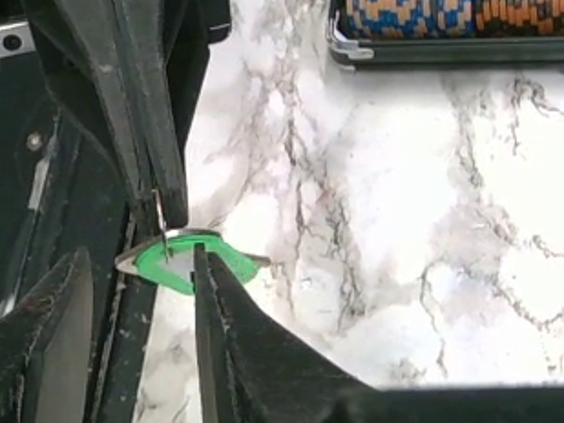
What's the depth of the spot at (x=490, y=283) in this frame?

~38.3 cm

How far is the spot at (x=154, y=199) from me, looking through this camera?

~16.2 cm

Tell me which of the spot at (x=94, y=2) and the spot at (x=530, y=361) sits nearer to the lens.

the spot at (x=94, y=2)

